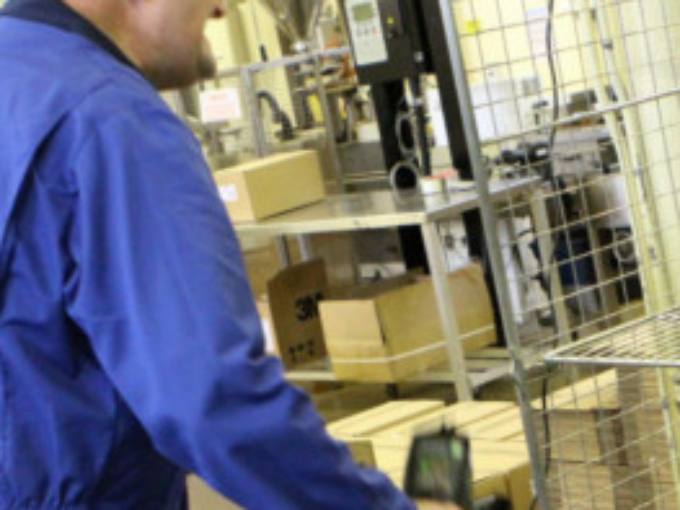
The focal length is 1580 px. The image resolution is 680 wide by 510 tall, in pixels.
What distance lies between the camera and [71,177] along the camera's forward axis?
5.47 ft

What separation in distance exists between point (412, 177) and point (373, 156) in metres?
1.06

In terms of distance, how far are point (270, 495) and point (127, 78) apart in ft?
1.56

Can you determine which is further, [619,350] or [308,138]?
[308,138]

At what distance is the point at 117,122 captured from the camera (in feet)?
5.44

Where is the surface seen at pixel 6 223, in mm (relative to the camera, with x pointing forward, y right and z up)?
(1673, -343, 31)

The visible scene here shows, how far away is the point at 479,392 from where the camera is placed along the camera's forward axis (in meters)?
6.27

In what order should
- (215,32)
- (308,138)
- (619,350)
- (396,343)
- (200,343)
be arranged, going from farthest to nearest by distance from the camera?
(215,32), (308,138), (396,343), (619,350), (200,343)

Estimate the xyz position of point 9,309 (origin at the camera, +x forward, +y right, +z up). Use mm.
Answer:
(1687, -344, -58)

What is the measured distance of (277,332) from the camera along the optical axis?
6.35 metres

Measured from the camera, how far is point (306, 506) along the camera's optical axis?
159 cm

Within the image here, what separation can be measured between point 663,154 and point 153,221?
5.29 feet

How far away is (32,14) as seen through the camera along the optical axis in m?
1.82

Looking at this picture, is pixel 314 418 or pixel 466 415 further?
pixel 466 415

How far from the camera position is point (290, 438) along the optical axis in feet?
5.12

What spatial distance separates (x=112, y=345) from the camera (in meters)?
1.62

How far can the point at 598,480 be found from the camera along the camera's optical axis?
3150 millimetres

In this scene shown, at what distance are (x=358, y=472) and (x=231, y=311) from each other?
0.69ft

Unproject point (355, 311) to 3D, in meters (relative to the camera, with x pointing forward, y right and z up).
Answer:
(5.89, 0.06, -0.21)

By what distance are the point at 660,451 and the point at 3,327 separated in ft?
5.51

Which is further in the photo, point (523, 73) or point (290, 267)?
point (523, 73)

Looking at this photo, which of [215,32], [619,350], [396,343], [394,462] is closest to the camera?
[619,350]

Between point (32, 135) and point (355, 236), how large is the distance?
19.7 ft
